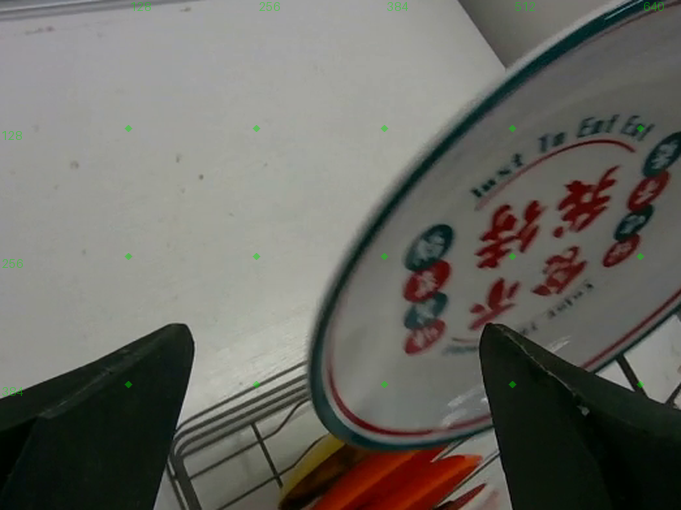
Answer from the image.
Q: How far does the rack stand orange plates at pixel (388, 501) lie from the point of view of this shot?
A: 30.3 centimetres
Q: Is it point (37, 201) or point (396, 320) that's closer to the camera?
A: Point (396, 320)
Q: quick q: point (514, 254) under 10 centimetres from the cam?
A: No
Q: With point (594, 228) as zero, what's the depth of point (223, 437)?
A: 21.5 centimetres
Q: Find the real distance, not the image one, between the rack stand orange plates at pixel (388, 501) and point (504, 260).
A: 19.9 centimetres
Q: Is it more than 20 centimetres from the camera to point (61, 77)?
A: Yes
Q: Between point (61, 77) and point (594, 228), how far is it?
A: 47.9 centimetres
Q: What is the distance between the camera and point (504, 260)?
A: 17.5 centimetres
